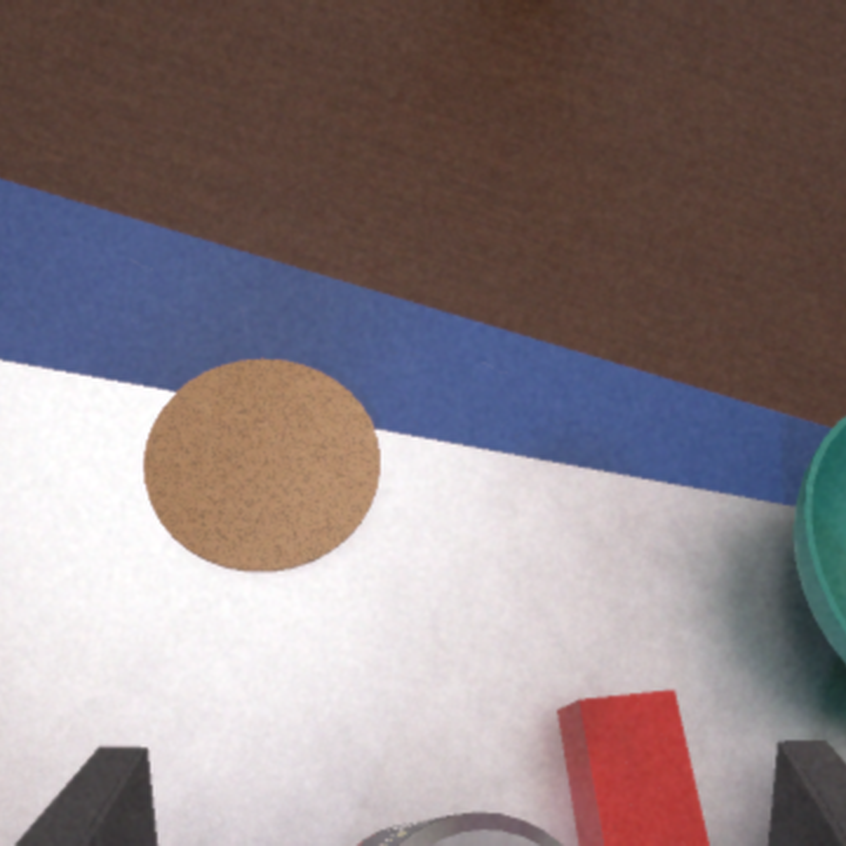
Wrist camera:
Operator: Is the block located at column 630, row 771 beyond where the jaws end up after a 10 inches advance along their pointing direction? Return JSON.
Robot: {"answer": false}
Operator: The block located at column 630, row 771 is on the left or the right of the end effector? Return JSON.
Robot: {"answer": "right"}
Operator: Along the tool's pointing axis, how far past the tip is the spot at pixel column 560, row 739 in inches? Return JSON.
Robot: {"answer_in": 8.0}
Operator: What's the distance from my viewpoint to the coaster located at column 262, row 466 in inches? Return JSON.
Robot: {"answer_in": 13.8}
